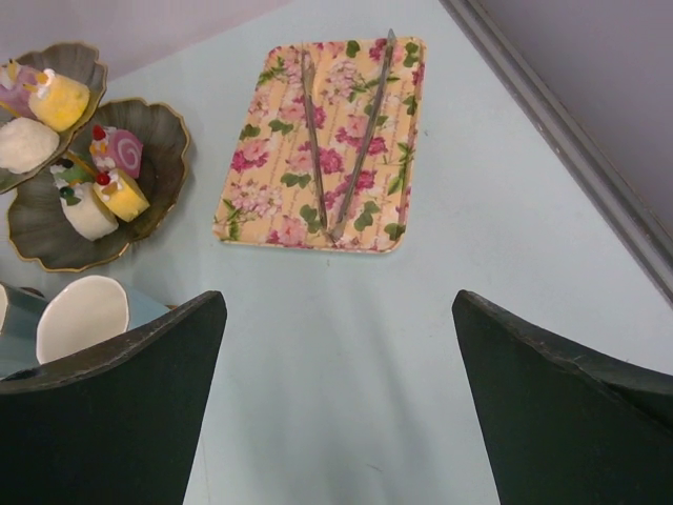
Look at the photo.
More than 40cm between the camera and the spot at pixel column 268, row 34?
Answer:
Yes
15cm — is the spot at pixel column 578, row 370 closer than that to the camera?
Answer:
Yes
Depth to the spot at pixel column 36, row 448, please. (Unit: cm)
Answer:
~6.0cm
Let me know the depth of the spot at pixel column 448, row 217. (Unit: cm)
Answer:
~41.3cm
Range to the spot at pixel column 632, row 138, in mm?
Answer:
~398mm
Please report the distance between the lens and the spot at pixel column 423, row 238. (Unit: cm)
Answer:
~41.0cm
